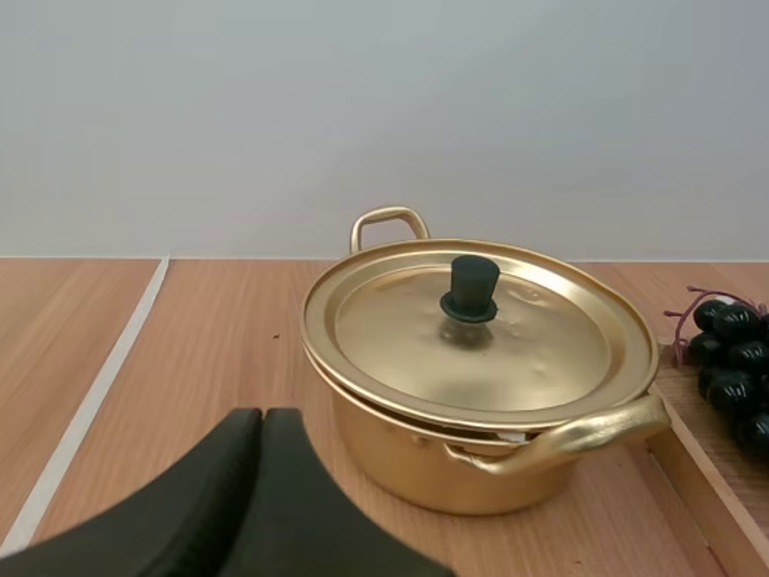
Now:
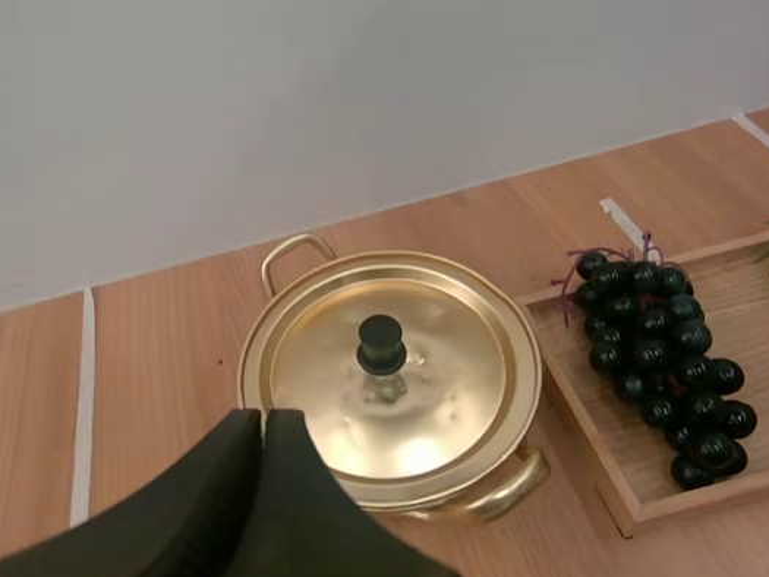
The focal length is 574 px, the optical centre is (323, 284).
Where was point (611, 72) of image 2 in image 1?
[741, 170]
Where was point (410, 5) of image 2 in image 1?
[552, 43]
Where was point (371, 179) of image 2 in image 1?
[473, 221]
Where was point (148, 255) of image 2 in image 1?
[235, 240]
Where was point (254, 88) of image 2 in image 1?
[387, 87]
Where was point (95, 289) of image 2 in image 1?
[173, 261]
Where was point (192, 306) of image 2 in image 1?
[262, 292]
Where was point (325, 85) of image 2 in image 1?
[454, 104]
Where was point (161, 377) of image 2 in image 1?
[212, 336]
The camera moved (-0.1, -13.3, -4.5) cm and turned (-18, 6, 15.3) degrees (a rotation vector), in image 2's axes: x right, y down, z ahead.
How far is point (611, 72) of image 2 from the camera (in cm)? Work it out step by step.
Same point in image 1: (741, 170)
Lens distortion: small
Corrected for the turn = (741, 170) rotated by (18, -6, -15.3) degrees = (637, -133)
Disparity in y = -133 - 72 = -205 px
Pixels from centre = -133 - 284 = -417 px
Depth = (focal length * move down - pixels from centre * move ahead) / disparity = (574 * (-13.3) - (-417) * (-4.5)) / (-205) = (-7634.2 - 1876.5) / (-205) = -9510.7 / (-205) = 46.4 cm
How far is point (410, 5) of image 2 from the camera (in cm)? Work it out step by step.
Same point in image 1: (552, 43)
Lens distortion: small
Corrected for the turn = (552, 43) rotated by (18, -6, -15.3) degrees = (418, -255)
Disparity in y = -255 - 5 = -260 px
Pixels from centre = -255 - 284 = -539 px
Depth = (focal length * move down - pixels from centre * move ahead) / disparity = (574 * (-13.3) - (-539) * (-4.5)) / (-260) = (-7634.2 - 2425.5) / (-260) = -10059.7 / (-260) = 38.7 cm
